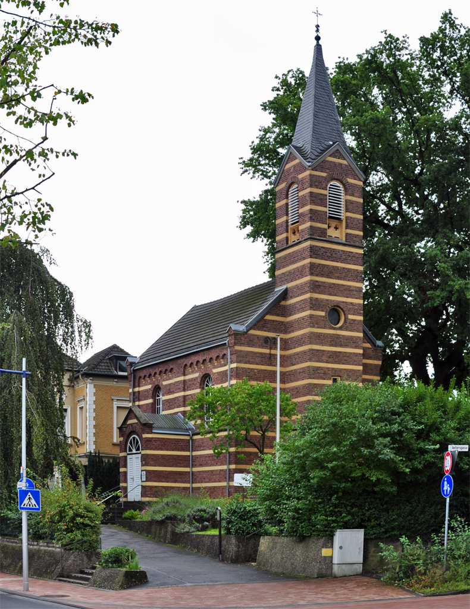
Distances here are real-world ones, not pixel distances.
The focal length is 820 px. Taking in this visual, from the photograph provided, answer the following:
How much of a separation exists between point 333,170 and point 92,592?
2408 cm

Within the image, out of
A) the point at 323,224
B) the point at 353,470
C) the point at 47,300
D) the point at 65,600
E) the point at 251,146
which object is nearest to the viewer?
the point at 65,600

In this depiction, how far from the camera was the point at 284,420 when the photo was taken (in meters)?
34.9

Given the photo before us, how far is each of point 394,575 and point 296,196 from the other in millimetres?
22104

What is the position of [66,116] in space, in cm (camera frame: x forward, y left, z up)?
(1373, 281, 315)

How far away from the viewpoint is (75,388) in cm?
5422

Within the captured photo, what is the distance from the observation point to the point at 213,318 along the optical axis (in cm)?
4366

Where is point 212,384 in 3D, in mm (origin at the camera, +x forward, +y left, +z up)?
(39719, 1107, -3868)

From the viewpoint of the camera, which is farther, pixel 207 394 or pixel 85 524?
pixel 207 394

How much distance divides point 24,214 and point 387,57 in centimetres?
3353

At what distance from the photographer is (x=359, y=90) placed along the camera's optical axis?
4362 cm

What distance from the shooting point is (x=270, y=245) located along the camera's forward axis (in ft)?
147

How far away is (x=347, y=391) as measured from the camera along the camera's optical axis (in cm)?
2442

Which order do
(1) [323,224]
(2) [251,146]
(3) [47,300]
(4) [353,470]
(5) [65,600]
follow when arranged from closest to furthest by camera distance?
(5) [65,600], (4) [353,470], (3) [47,300], (1) [323,224], (2) [251,146]

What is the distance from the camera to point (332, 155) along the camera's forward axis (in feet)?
128

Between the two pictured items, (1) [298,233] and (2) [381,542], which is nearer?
(2) [381,542]

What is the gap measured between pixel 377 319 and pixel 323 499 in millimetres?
20548

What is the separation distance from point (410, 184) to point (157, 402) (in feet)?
58.7

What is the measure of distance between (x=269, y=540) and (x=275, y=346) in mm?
15024

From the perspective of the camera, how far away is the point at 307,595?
63.4 ft

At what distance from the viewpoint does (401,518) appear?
72.4 feet

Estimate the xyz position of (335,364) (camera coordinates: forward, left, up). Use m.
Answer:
(36.91, -4.53, -2.71)

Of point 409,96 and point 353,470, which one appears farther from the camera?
point 409,96
